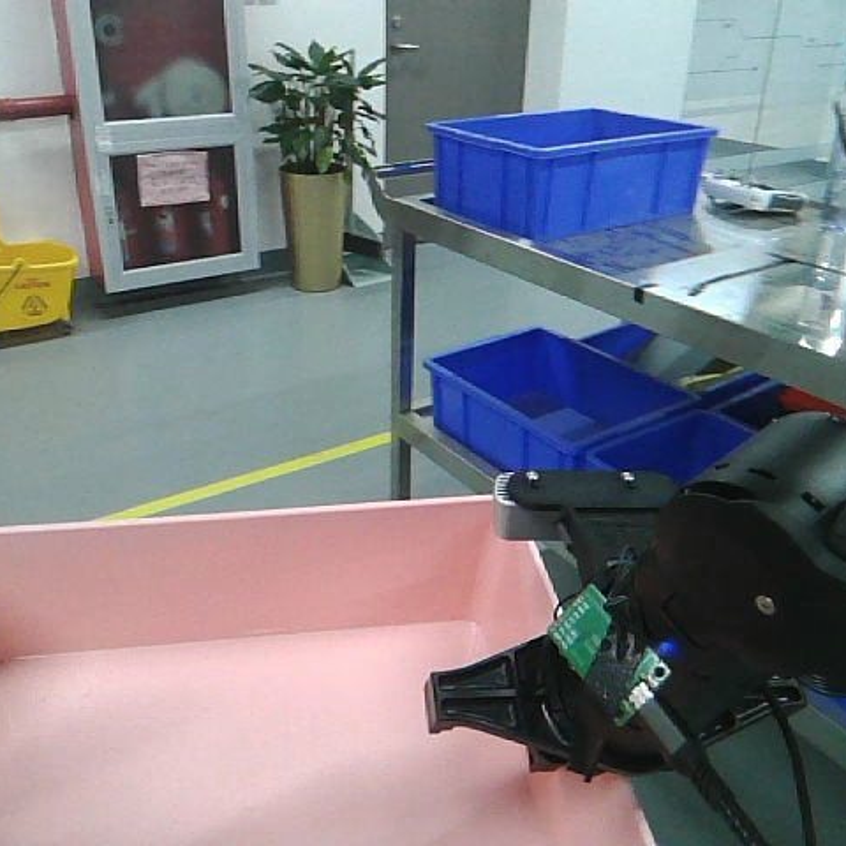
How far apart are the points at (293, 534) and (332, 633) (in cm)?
8.4
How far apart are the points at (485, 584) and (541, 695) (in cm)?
17.4
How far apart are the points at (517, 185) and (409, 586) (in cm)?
117.6
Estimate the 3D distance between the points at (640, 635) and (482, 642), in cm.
26.0
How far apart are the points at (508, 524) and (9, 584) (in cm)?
28.7
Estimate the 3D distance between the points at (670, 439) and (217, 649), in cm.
135.0
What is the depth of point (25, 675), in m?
0.508
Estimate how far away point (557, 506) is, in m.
0.376
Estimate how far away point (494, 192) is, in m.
1.617
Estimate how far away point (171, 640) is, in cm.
52.8
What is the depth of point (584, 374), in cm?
193.2
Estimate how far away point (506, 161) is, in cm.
156.1
